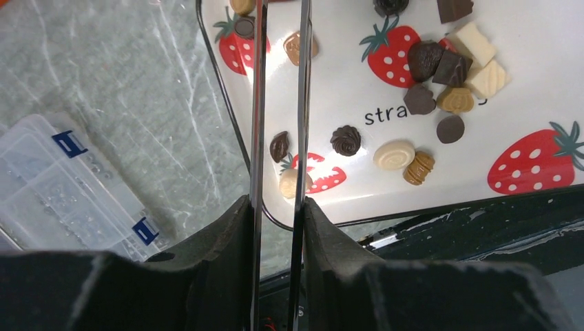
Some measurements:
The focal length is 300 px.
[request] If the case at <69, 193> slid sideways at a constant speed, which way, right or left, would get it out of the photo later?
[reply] right
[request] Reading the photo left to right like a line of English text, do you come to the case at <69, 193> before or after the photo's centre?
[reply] before
